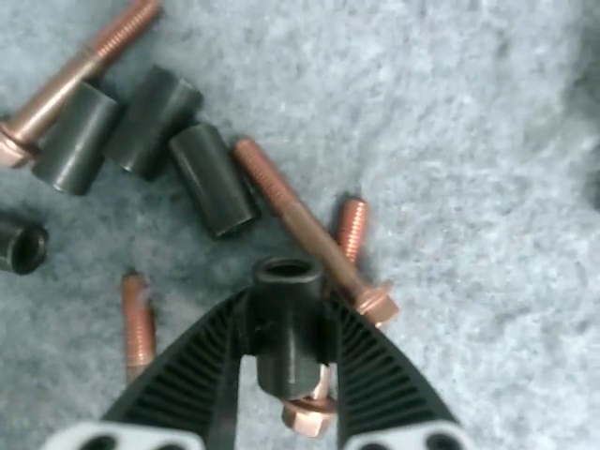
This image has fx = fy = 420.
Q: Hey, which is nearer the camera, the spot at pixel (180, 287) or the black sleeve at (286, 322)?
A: the black sleeve at (286, 322)
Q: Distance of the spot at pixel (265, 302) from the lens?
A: 11cm
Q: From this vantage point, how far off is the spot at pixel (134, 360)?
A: 14cm
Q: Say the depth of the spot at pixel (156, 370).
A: 9cm
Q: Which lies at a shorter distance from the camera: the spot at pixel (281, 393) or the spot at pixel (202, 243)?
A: the spot at pixel (281, 393)
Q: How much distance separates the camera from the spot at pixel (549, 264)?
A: 14cm
